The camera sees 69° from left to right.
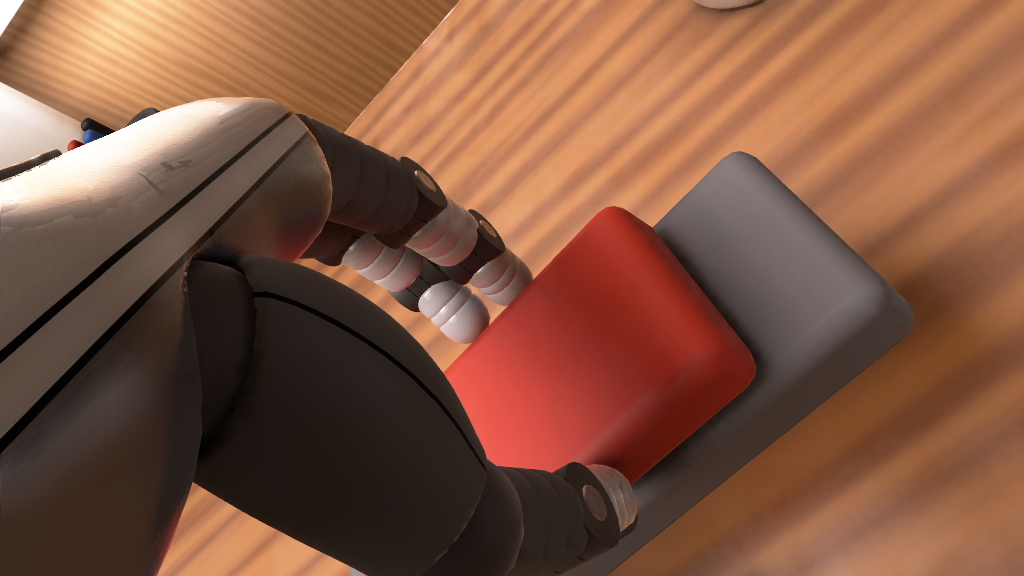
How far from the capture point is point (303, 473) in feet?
0.279

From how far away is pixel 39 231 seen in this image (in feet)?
0.223

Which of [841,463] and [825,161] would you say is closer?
[841,463]

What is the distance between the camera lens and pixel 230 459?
82mm

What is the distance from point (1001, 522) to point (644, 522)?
10.2 centimetres

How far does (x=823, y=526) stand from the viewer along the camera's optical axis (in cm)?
23.1

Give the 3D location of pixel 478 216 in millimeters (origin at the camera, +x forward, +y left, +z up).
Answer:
(195, 9, 19)

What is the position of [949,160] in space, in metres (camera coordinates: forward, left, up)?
(0.247, -0.145, 0.042)

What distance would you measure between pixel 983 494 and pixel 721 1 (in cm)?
22.1

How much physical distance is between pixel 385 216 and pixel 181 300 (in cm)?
8.6

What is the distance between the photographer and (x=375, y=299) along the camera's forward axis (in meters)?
0.422

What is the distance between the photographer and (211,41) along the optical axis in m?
1.509

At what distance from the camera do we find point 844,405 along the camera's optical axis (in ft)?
0.788

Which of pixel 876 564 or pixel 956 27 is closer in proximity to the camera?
pixel 876 564

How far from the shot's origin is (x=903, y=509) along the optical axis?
8.63 inches

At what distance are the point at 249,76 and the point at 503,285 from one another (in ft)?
5.126

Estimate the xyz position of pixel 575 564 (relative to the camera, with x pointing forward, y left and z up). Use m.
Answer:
(0.134, -0.011, -0.050)

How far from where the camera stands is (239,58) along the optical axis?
1.552 m

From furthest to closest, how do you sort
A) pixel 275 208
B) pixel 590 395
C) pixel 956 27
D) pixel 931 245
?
pixel 956 27, pixel 931 245, pixel 590 395, pixel 275 208

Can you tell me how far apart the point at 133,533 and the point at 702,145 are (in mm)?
286

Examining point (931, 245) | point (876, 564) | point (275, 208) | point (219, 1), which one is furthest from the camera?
point (219, 1)

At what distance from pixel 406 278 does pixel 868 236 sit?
0.531 feet

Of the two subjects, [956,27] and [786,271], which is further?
[956,27]
